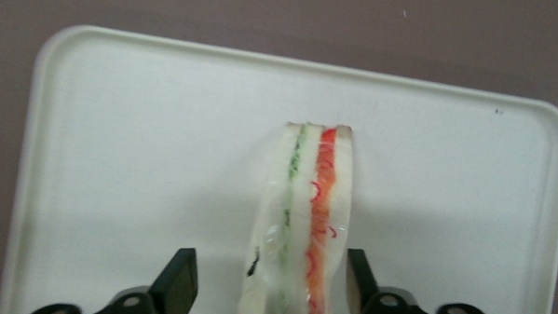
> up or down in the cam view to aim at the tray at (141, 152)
Up
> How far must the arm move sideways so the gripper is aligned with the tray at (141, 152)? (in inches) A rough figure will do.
Left: 4 inches
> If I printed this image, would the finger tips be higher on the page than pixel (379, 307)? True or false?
True
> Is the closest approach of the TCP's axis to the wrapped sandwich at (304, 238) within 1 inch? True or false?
True
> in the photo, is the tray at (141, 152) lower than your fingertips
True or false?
False
